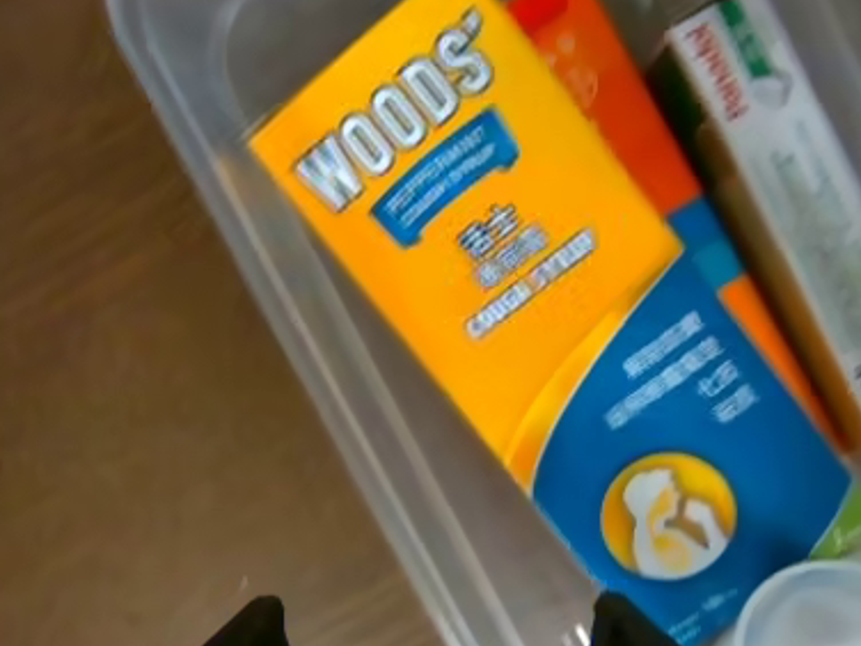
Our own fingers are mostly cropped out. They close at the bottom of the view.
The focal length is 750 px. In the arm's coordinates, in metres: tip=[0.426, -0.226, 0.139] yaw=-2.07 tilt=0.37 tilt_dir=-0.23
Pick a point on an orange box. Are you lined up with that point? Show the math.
Orange box: pixel (594, 72)
Going straight down, the gripper lands at: (489, 429)
Offset right in the picture ≈ 0.026 m
Offset up in the picture ≈ 0.097 m
Picture right, in the arm's axes = (cos(yaw), sin(yaw)) = (cos(-2.07), sin(-2.07)) = (-0.479, -0.878)
Picture up, in the arm's axes = (-sin(yaw), cos(yaw)) = (0.878, -0.479)
Move = offset right × picture right + offset up × picture up = 0.026 × (-0.479, -0.878) + 0.097 × (0.878, -0.479) = (0.073, -0.069) m
New position = tip + move = (0.426, -0.226) + (0.073, -0.069) = (0.499, -0.295) m
Length of the move = √(0.073² + (-0.069)²) = 0.100 m
Lined up (within 0.02 m)? 0.100 ≥ 0.02, so no
